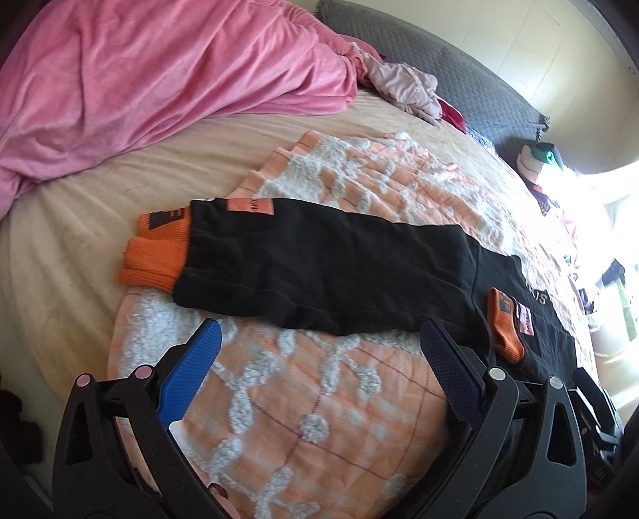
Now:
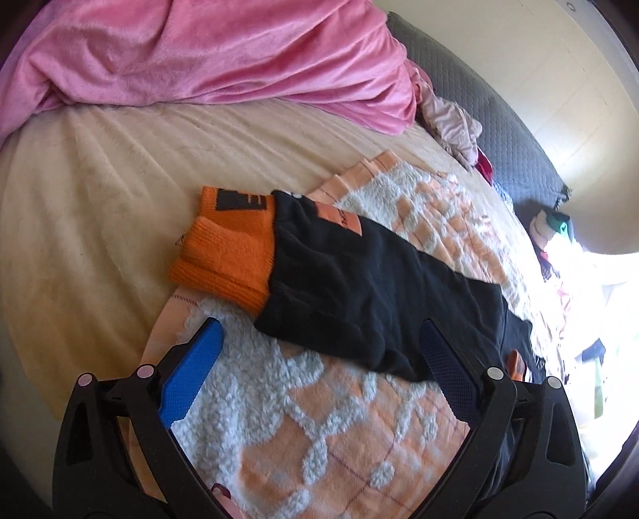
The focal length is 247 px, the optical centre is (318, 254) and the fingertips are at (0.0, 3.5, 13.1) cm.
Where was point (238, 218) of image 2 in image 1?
[163, 230]
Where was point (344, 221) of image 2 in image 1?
[254, 207]
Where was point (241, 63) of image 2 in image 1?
[157, 106]
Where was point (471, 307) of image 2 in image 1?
[421, 254]
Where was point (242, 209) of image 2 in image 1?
[167, 223]
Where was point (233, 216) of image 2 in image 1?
[160, 230]
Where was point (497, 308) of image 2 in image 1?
[458, 248]
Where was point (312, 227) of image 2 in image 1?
[221, 220]
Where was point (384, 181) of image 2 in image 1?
[300, 160]
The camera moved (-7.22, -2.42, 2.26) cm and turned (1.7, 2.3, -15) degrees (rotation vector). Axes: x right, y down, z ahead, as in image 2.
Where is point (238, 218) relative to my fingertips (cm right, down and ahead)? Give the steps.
Match in image 1: (163, 230)
Lens distortion: too large to triangulate
Estimated depth ≈ 13.7 cm
Right of the camera ≈ -4.7 cm
Down from the camera ≈ -2.1 cm
Offset = (right, down, depth) - fingertips = (-4.7, -2.1, 13.7) - (0.0, 3.5, 13.1) = (-4.7, -5.6, 0.6) cm
Is that point where the fingertips would close? no
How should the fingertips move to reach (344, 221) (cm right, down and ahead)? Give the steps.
Match in image 1: (254, 207)
Lens distortion: small
Corrected for the turn = (254, 207) rotated by (-1.7, -2.3, 15) degrees = (257, 198)
Shift in x = 257 - 344 = -87 px
Pixels from centre = 257 - 318 = -61 px
Depth = (focal length · move right - pixels from centre · move ahead) / shift = (247 · (-7.22) - (-61) · 2.26) / (-87) = (-1783.34 - (-137.86)) / (-87) = -1645.48 / (-87) = 18.9 cm
Right of the camera = (x - centre x) · depth / focal length = (344 - 318) · 18.9 / 247 = 2.0 cm
Down from the camera = (y - centre y) · depth / focal length = (221 - 254) · 18.9 / 247 = -2.5 cm
Offset = (right, down, depth) - fingertips = (2.0, -2.5, 18.9) - (0.0, 3.5, 13.1) = (2.0, -6.0, 5.8) cm
Is that point where the fingertips would close? no
